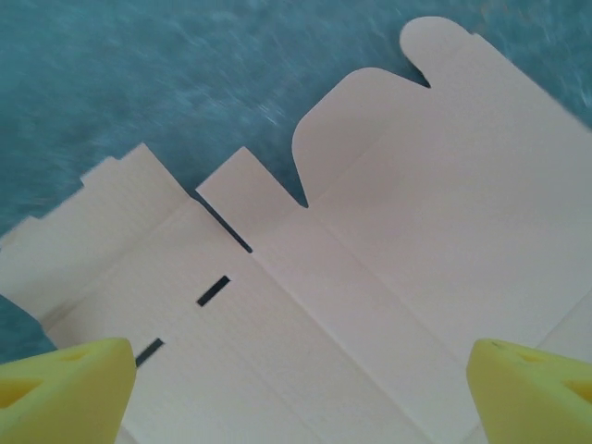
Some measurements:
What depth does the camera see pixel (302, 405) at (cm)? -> around 20.0 cm
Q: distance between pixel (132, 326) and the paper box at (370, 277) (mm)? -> around 133 mm
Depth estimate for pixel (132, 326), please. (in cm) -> around 19.1 cm
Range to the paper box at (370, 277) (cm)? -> around 20.8 cm
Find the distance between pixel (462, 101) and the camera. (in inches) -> around 8.6 in
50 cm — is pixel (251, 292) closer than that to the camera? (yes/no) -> yes
